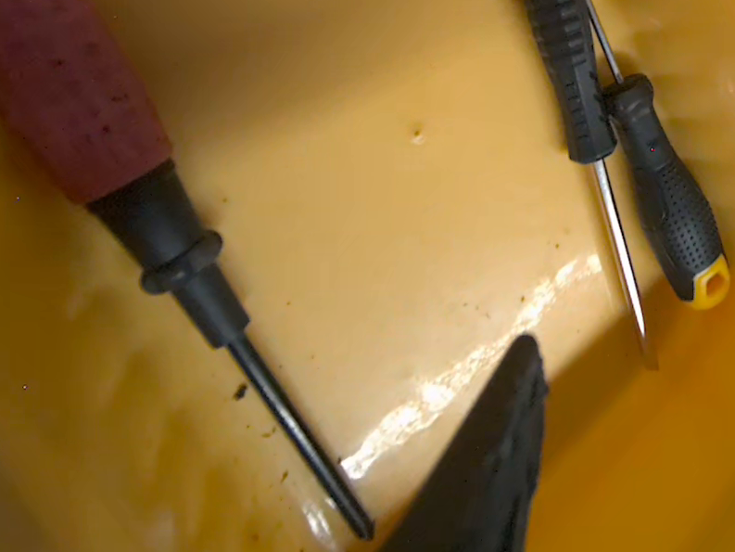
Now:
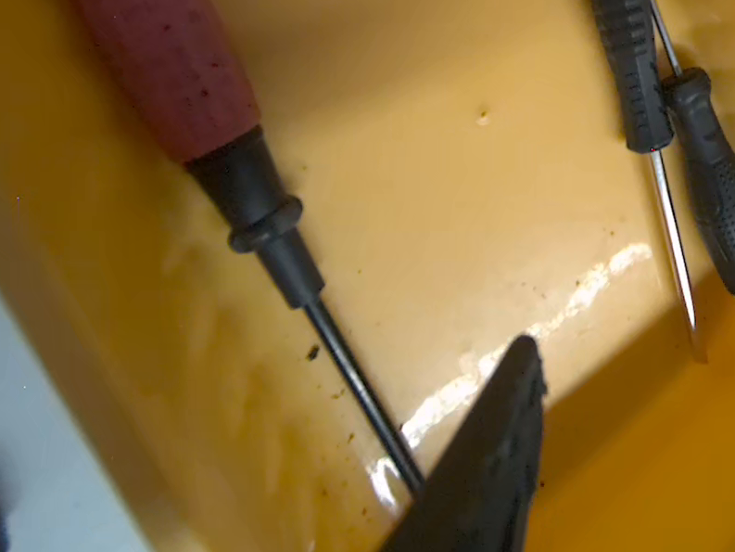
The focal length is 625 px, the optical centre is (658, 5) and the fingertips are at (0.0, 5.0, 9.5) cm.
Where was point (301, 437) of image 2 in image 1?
[229, 480]
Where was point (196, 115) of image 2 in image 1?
[97, 153]
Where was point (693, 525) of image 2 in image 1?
[648, 534]
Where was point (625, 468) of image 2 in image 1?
[578, 482]
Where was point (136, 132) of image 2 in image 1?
[30, 174]
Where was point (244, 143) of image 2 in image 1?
[153, 178]
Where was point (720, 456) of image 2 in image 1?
[673, 463]
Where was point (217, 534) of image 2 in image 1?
out of view
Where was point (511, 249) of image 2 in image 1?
[452, 269]
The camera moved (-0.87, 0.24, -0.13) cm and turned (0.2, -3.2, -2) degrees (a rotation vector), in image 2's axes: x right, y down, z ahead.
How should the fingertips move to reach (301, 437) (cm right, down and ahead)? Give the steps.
Match in image 1: (229, 480)
Lens distortion: small
Corrected for the turn = (229, 480) rotated by (-0.2, 3.2, 2) degrees = (262, 452)
Disparity in x = 262 - 301 = -39 px
Pixels from centre = 262 - 658 = -396 px
Depth = (focal length * move right - pixels from centre * move ahead) / disparity = (625 * (-0.87) - (-396) * (-0.13)) / (-39) = (-543.75 - 51.48) / (-39) = -595.23 / (-39) = 15.3 cm
Right of the camera ≈ -8.8 cm
Down from the camera ≈ 9.9 cm
From the fingertips = (right, down, depth) - fingertips = (-8.8, 9.9, 15.3) - (0.0, 5.0, 9.5) = (-8.8, 4.9, 5.8) cm
Between the fingers? no
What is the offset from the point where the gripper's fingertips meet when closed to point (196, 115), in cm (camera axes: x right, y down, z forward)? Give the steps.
Match in image 1: (97, 153)
Lens distortion: small
Corrected for the turn = (97, 153) rotated by (-0.2, 3.2, 2) degrees = (152, 130)
Disparity in x = 152 - 196 = -44 px
Pixels from centre = 152 - 658 = -506 px
Depth = (focal length * move right - pixels from centre * move ahead) / disparity = (625 * (-0.87) - (-506) * (-0.13)) / (-44) = (-543.75 - 65.78) / (-44) = -609.53 / (-44) = 13.9 cm
Right of the camera = (x - centre x) * depth / focal length = (196 - 658) * 13.9 / 625 = -10.3 cm
Down from the camera = (y - centre y) * depth / focal length = (115 - 5) * 13.9 / 625 = 2.4 cm
From the fingertips = (right, down, depth) - fingertips = (-10.3, 2.4, 13.9) - (0.0, 5.0, 9.5) = (-10.3, -2.6, 4.4) cm
Between the fingers? no
